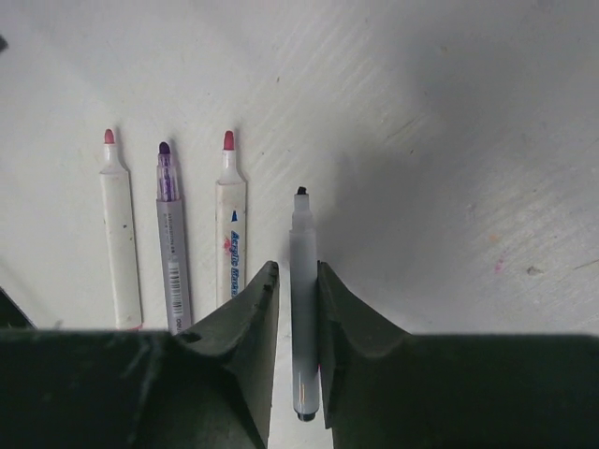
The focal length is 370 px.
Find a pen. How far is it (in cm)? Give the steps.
Position in the image: (169, 203)
Edge pixels: (159, 239), (183, 237)
Apparent size = sqrt((183 - 159)^2 + (239 - 237)^2) = 24 px
Actual size ≈ 1.1 cm
Distance = focal length * actual size / apparent size = 370 * 1.1 / 24 = 17.0 cm
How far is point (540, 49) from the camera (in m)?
0.104
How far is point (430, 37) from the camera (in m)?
0.113
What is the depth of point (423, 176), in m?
0.126
